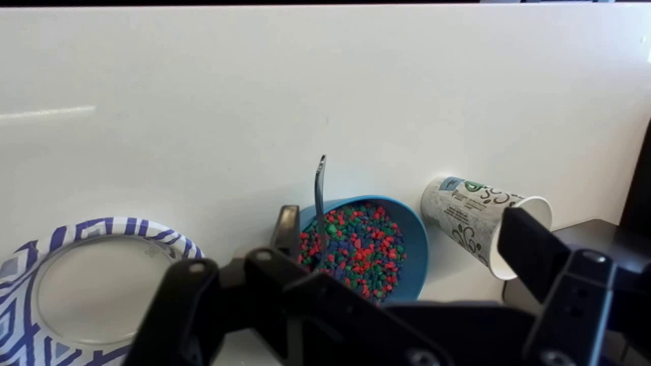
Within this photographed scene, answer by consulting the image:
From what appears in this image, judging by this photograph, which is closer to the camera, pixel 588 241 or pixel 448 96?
pixel 448 96

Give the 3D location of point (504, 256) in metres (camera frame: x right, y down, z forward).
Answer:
(0.074, 0.030, 0.157)

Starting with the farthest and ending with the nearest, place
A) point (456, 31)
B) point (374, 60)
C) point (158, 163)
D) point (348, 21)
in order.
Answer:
1. point (456, 31)
2. point (374, 60)
3. point (348, 21)
4. point (158, 163)

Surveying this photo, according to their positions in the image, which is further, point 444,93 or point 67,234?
point 444,93

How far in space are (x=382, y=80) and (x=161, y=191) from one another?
0.225 metres

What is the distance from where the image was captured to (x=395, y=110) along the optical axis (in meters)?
0.382

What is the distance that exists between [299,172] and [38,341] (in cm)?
24.1

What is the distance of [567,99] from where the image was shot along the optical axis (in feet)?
1.657

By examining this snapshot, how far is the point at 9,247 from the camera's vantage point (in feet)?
0.882

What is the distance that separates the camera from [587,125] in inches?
21.49

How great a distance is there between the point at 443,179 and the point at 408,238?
0.320ft

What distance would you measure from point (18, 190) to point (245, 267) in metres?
0.241

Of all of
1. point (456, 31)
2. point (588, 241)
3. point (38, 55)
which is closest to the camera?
point (38, 55)

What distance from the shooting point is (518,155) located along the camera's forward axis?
1.630 ft

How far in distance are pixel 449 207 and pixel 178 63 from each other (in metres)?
0.292

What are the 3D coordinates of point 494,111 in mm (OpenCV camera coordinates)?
(199, -87, 448)

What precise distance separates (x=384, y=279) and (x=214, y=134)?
0.224m

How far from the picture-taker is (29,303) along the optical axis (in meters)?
0.274

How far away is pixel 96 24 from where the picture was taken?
24.9cm

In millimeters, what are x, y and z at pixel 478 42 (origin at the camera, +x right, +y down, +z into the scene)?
(161, -152, 402)

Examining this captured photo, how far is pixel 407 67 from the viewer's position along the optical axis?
14.61 inches

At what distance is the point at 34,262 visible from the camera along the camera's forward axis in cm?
24.5
